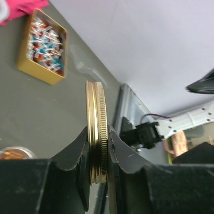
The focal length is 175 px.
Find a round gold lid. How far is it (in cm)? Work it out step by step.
Pixel: (97, 102)
Opposite edges: (87, 132), (107, 132)
Span in the image = 107 - 87 = 20 px
Actual span: about 1.2 cm
Distance from the camera = focal length * actual span / span in the image = 175 * 1.2 / 20 = 10.5 cm
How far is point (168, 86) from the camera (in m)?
0.822
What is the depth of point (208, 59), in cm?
69.7
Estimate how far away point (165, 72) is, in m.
0.778
